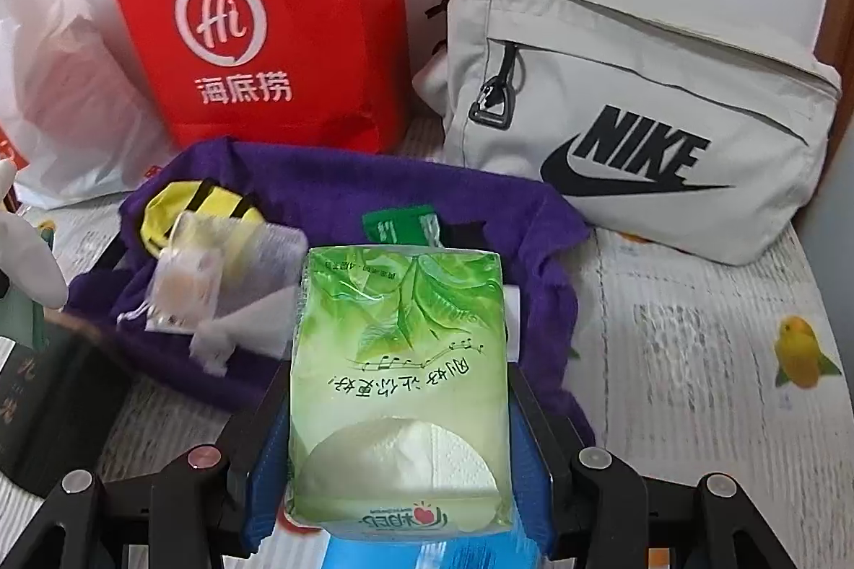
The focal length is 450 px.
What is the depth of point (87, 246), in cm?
36.3
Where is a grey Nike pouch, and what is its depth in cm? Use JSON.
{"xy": [677, 125], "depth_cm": 24.8}
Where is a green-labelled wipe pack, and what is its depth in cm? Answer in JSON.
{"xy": [400, 450], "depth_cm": 9.3}
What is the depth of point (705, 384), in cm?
23.3
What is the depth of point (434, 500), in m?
0.088
